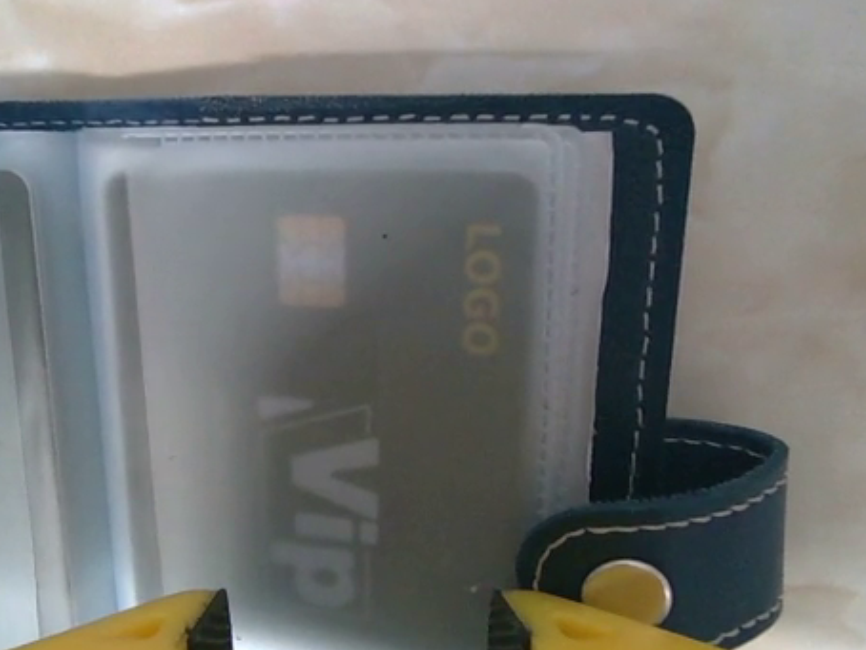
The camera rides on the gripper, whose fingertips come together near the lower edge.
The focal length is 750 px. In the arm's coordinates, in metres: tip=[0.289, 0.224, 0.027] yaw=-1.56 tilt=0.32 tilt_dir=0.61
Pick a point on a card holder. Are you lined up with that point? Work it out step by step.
Card holder: pixel (315, 355)
Spot straight below the gripper: (377, 577)
Offset right in the picture ~ -0.009 m
Offset up in the picture ~ 0.032 m
Picture right, in the arm's axes = (cos(yaw), sin(yaw)) = (cos(-1.56), sin(-1.56)) = (0.011, -1.000)
Picture up, in the arm's axes = (-sin(yaw), cos(yaw)) = (1.000, 0.011)
Move = offset right * picture right + offset up * picture up = -0.009 * (0.011, -1.000) + 0.032 * (1.000, 0.011) = (0.032, 0.009) m
New position = tip + move = (0.289, 0.224) + (0.032, 0.009) = (0.321, 0.233) m
Distance to move = sqrt(0.032**2 + 0.009**2) = 0.033 m
Lined up (within 0.02 m)? 0.033 >= 0.02, so no
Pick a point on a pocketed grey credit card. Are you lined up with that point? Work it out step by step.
Pocketed grey credit card: pixel (338, 326)
Spot straight below the gripper: (377, 577)
Offset right in the picture ~ -0.006 m
Offset up in the picture ~ 0.036 m
Picture right, in the arm's axes = (cos(yaw), sin(yaw)) = (cos(-1.56), sin(-1.56)) = (0.011, -1.000)
Picture up, in the arm's axes = (-sin(yaw), cos(yaw)) = (1.000, 0.011)
Move = offset right * picture right + offset up * picture up = -0.006 * (0.011, -1.000) + 0.036 * (1.000, 0.011) = (0.036, 0.006) m
New position = tip + move = (0.289, 0.224) + (0.036, 0.006) = (0.325, 0.230) m
Distance to move = sqrt(0.036**2 + 0.006**2) = 0.036 m
Lined up (within 0.02 m)? 0.036 >= 0.02, so no
